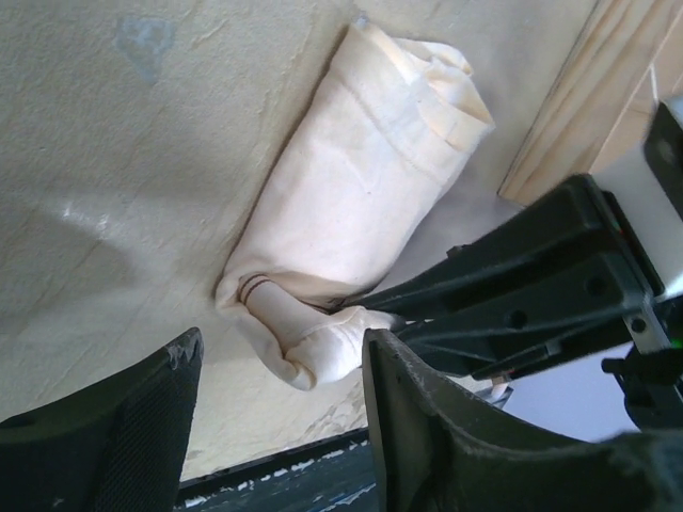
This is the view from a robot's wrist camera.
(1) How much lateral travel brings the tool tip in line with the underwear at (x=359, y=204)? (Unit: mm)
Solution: From here, 26mm to the right.
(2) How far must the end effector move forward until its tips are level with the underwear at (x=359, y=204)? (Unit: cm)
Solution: 6.7cm ahead.
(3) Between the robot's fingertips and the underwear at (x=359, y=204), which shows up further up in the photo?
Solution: The underwear at (x=359, y=204) is further up in the photo.
